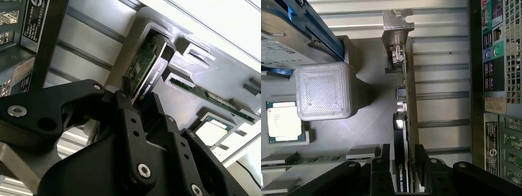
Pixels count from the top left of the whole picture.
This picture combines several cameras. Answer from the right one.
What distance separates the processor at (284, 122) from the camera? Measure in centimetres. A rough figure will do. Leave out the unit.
20
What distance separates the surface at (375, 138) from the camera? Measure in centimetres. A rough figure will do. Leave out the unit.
22
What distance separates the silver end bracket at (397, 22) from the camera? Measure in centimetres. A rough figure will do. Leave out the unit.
10
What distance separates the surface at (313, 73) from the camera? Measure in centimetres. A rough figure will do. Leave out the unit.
8
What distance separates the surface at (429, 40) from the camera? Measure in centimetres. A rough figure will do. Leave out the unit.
22
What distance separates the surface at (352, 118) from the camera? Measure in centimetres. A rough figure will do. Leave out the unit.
22
